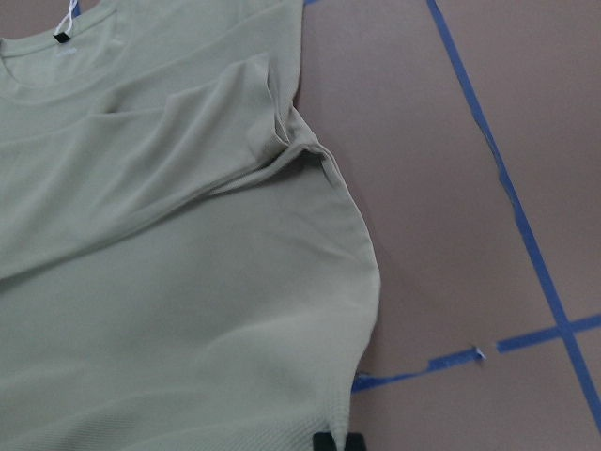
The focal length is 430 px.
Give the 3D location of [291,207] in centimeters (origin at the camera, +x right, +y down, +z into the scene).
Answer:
(-1.0, -1.7, 43.3)

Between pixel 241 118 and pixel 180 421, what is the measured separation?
0.301 meters

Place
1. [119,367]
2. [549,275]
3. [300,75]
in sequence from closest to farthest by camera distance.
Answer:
1. [549,275]
2. [119,367]
3. [300,75]

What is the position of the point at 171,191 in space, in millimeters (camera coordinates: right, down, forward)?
(-137, -35, 458)

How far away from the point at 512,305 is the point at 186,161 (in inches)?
13.66

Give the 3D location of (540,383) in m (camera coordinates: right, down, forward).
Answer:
(0.200, 0.134, 0.363)

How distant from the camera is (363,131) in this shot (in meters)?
0.439

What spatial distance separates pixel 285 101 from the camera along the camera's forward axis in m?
0.460

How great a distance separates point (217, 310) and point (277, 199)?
4.88 inches

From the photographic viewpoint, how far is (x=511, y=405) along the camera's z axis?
363 millimetres

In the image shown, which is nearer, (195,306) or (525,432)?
(525,432)

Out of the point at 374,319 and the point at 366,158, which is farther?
the point at 366,158

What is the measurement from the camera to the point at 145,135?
47.7 cm

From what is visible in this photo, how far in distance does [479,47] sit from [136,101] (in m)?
0.371

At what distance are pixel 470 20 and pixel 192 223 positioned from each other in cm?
35.4

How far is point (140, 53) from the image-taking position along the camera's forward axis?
50.1cm

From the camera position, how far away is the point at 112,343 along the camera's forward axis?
17.03 inches

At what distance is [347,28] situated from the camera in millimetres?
467

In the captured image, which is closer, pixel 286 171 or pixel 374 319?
pixel 374 319

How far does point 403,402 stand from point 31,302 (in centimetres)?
38.7

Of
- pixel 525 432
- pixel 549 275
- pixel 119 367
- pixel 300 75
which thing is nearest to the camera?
pixel 525 432

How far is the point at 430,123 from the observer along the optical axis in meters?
0.428

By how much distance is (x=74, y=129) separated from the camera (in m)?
0.495
